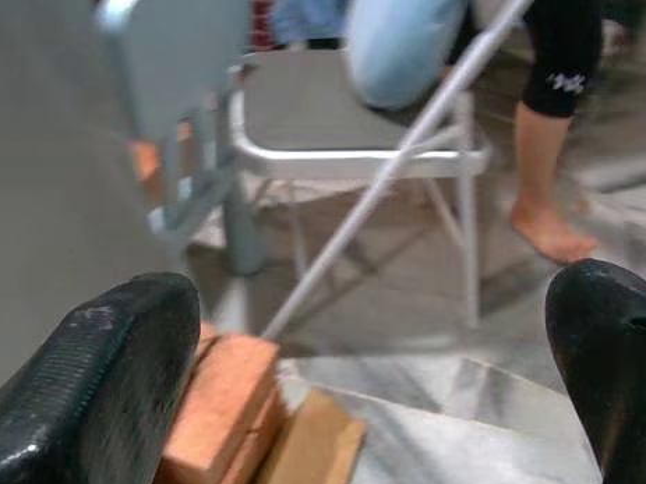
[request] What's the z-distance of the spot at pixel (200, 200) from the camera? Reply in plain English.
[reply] The z-distance from the camera to the spot at pixel (200, 200) is 36.0 inches.
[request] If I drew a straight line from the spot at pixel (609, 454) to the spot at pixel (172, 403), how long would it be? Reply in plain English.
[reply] Going straight from the spot at pixel (609, 454) to the spot at pixel (172, 403) covers 2.6 inches.
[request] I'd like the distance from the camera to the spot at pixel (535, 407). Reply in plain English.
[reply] From the lens, the spot at pixel (535, 407) is about 36.8 inches away.
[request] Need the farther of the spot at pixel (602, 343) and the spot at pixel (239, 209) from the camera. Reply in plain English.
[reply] Between the spot at pixel (602, 343) and the spot at pixel (239, 209), the one lying at greater depth is the spot at pixel (239, 209).
